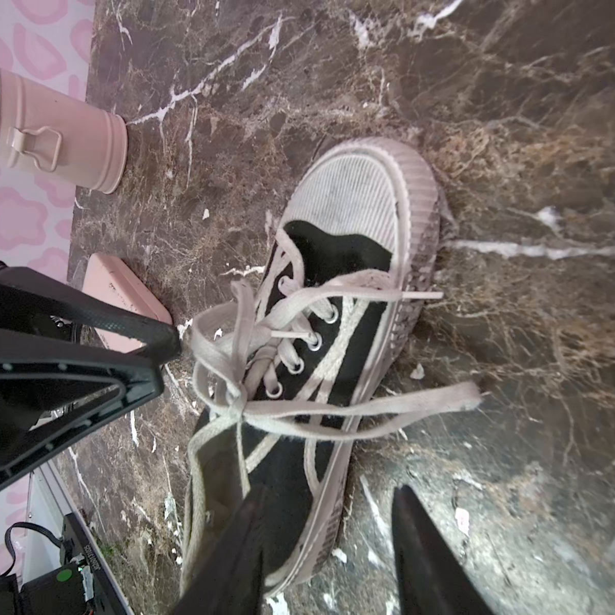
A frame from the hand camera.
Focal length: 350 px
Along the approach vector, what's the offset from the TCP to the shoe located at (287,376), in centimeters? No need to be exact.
8 centimeters
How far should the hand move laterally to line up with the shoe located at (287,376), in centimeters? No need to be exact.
left: 2 centimeters
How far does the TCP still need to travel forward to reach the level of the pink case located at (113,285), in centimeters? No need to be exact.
27 centimeters
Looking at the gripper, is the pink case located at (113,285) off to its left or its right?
left
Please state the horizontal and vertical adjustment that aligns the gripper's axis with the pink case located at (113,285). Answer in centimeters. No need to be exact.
left: 22 centimeters, then down: 5 centimeters
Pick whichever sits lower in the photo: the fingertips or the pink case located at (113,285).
the fingertips
